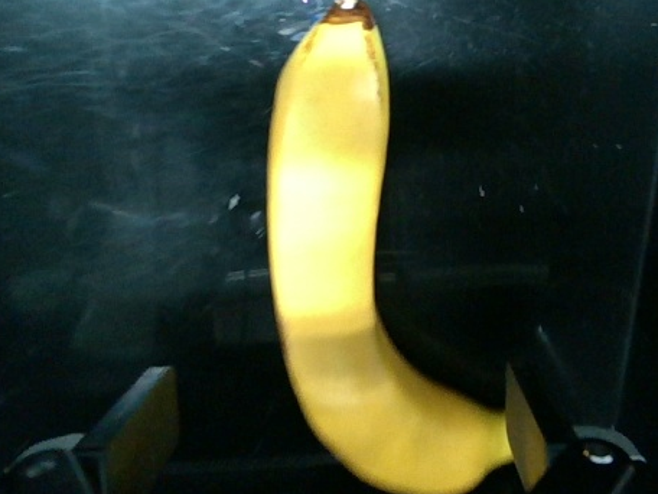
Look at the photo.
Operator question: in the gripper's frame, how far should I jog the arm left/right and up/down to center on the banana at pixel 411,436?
right by 2.2 centimetres, then down by 3.7 centimetres
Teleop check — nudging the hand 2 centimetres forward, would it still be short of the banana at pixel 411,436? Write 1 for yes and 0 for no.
1
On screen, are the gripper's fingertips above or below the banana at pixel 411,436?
above
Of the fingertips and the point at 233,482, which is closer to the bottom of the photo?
the point at 233,482
